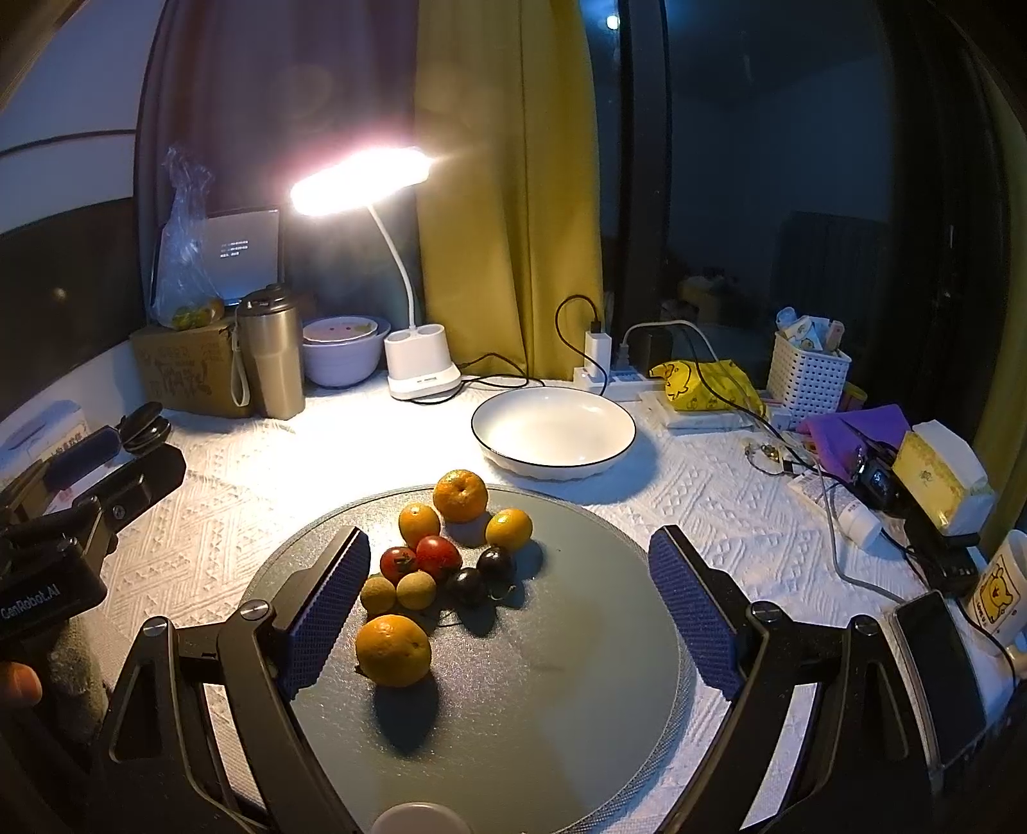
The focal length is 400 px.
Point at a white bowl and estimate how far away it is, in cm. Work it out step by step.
Position in the image: (536, 432)
Endpoints: (474, 433), (635, 433)
Apparent size = 635 - 474 = 161 px
True size ≈ 17.3 cm
Depth = focal length × true size / apparent size = 400 × 17.3 / 161 = 43.0 cm
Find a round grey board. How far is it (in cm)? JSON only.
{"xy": [551, 705], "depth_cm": 18.1}
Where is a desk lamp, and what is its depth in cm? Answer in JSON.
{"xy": [422, 369], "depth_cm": 56.2}
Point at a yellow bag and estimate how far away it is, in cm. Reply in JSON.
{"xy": [686, 392], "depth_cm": 44.8}
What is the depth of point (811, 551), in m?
0.260
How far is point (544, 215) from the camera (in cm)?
47.1
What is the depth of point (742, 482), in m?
0.359
